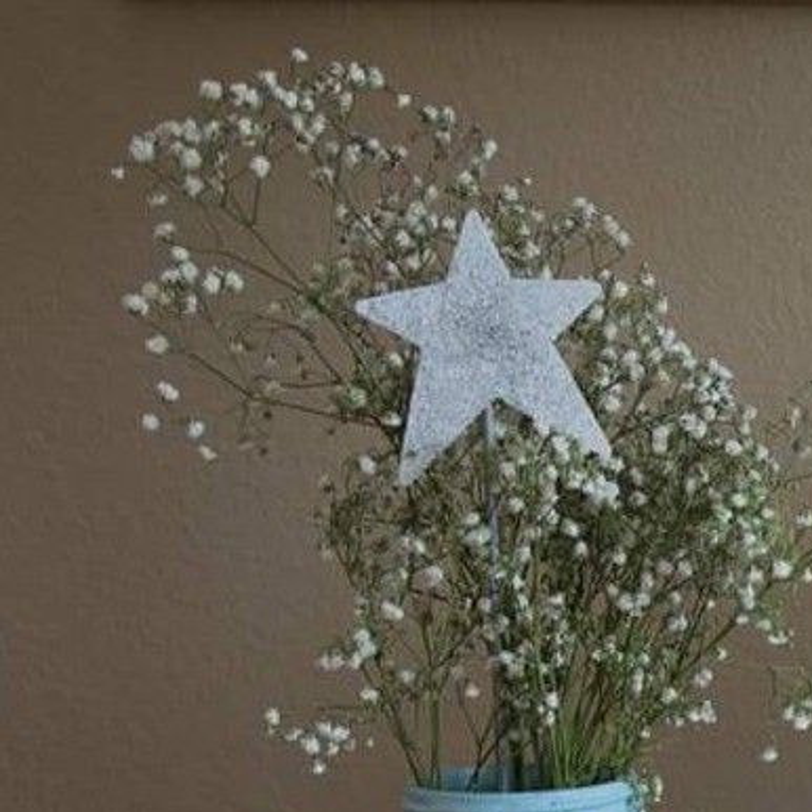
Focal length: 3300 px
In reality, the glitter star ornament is 0.068 m wide.
